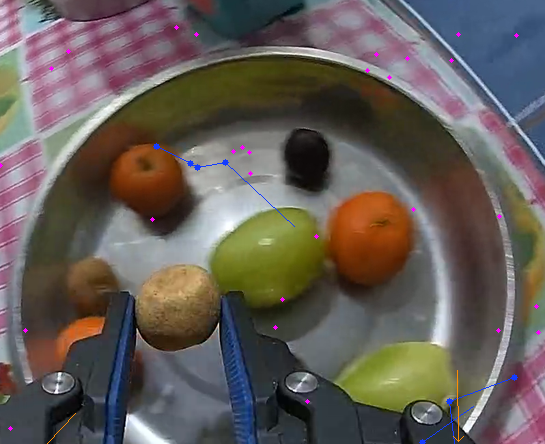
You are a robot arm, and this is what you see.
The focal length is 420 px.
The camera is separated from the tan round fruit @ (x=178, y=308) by eleven centimetres.
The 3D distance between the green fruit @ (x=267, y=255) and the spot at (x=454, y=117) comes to fifteen centimetres.
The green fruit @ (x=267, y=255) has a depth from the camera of seventeen centimetres.
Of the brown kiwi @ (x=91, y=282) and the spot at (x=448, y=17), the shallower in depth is the brown kiwi @ (x=91, y=282).
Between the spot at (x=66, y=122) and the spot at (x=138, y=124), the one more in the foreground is the spot at (x=138, y=124).
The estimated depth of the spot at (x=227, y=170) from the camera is twenty-three centimetres.
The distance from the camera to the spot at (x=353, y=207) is eighteen centimetres.
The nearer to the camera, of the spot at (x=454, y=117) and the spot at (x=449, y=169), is the spot at (x=449, y=169).
